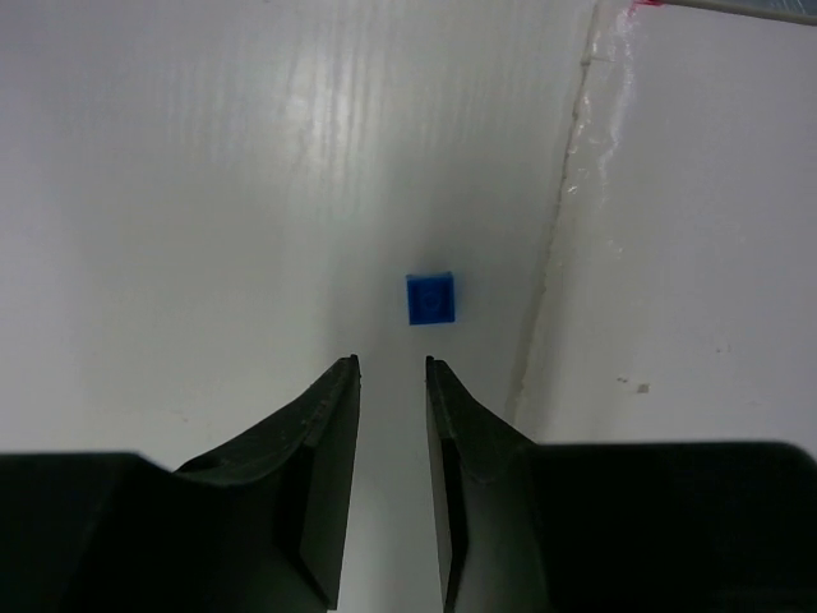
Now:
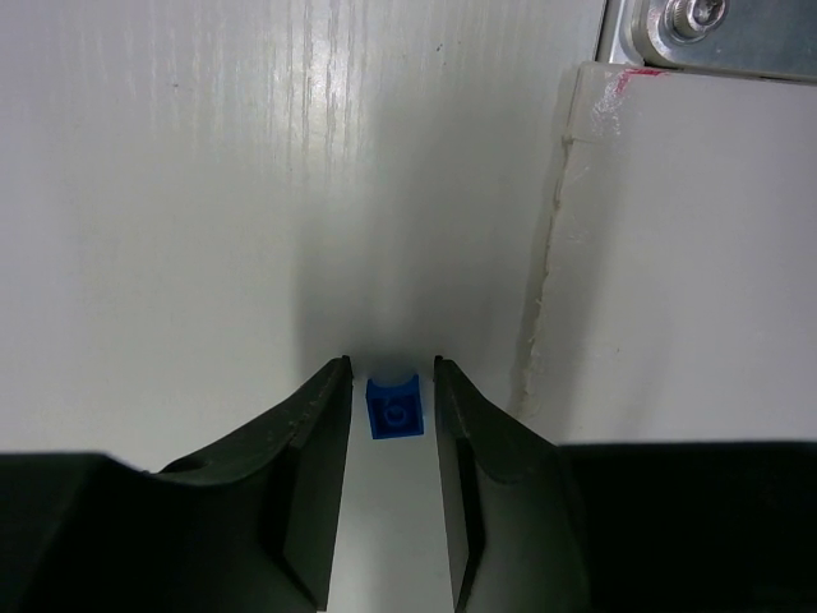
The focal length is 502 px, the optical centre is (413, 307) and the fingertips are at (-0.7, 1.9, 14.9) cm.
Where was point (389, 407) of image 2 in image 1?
[425, 294]
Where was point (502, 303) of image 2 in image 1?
[524, 205]
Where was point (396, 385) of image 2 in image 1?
[430, 276]
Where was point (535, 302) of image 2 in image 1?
[555, 203]
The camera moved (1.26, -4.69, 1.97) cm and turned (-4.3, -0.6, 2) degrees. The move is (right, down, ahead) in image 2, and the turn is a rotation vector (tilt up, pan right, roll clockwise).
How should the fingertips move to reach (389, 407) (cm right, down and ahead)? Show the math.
In image 1: (425, 294)
Lens distortion: small
Corrected for the turn = (425, 294) rotated by (4.3, 0.6, -2) degrees = (429, 256)
Shift in y = 256 − 407 = -151 px
Pixels from centre = 256 − 307 = -51 px
Depth = (focal length × move down − pixels from centre × move ahead) / shift = (502 × (-4.69) − (-51) × 1.97) / (-151) = (-2354.38 − (-100.47)) / (-151) = -2253.91 / (-151) = 14.9 cm
Right of the camera = (x − centre x) × depth / focal length = (389 − 413) × 14.9 / 502 = -0.7 cm
Down from the camera = (y − centre y) × depth / focal length = (407 − 307) × 14.9 / 502 = 3.0 cm
From the fingertips = (right, down, depth) − fingertips = (-0.7, 3.0, 14.9) − (-0.7, 1.9, 14.9) = (0.0, 1.1, 0.0) cm
Would the fingertips close on that exact spot? yes
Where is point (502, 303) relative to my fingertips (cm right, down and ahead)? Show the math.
In image 1: (524, 205)
Lens distortion: small
Corrected for the turn = (524, 205) rotated by (4.3, 0.6, -2) degrees = (527, 161)
Shift in y = 161 − 303 = -142 px
Pixels from centre = 161 − 307 = -146 px
Depth = (focal length × move down − pixels from centre × move ahead) / shift = (502 × (-4.69) − (-146) × 1.97) / (-142) = (-2354.38 − (-287.62)) / (-142) = -2066.76 / (-142) = 14.6 cm
Right of the camera = (x − centre x) × depth / focal length = (502 − 413) × 14.6 / 502 = 2.6 cm
Down from the camera = (y − centre y) × depth / focal length = (303 − 307) × 14.6 / 502 = -0.1 cm
From the fingertips = (right, down, depth) − fingertips = (2.6, -0.1, 14.6) − (-0.7, 1.9, 14.9) = (3.3, -2.0, -0.3) cm
Would the fingertips close on that exact spot? maybe
